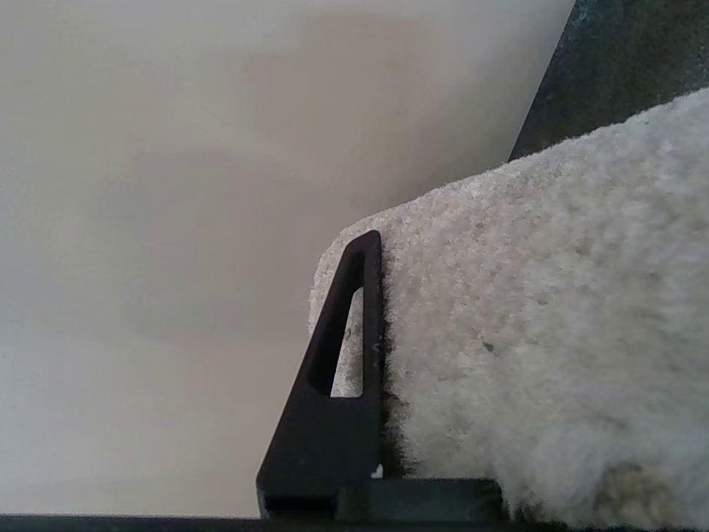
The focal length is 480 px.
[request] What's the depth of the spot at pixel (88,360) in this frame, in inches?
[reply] 9.2 inches
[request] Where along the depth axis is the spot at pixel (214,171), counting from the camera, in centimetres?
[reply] 17.1 centimetres
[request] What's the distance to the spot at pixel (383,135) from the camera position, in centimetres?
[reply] 17.4 centimetres
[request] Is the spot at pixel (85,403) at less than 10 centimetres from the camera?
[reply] No
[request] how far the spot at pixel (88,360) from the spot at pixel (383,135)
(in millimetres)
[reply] 179 millimetres
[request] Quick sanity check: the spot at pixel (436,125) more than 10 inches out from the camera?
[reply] No
